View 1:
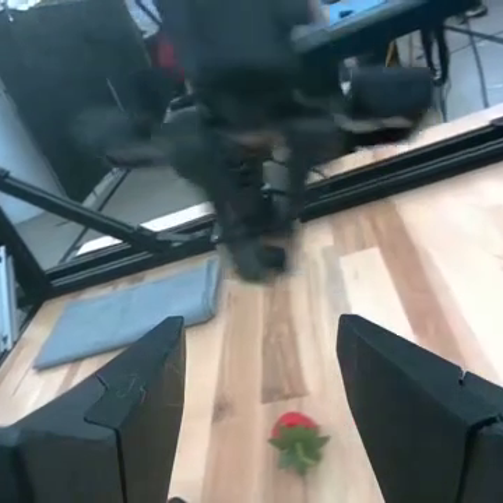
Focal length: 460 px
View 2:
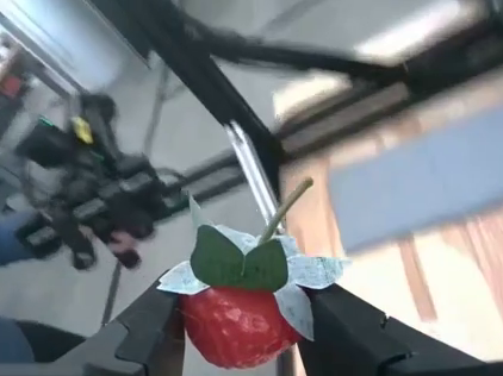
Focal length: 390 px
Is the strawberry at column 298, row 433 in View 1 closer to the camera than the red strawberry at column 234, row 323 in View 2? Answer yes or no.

No.

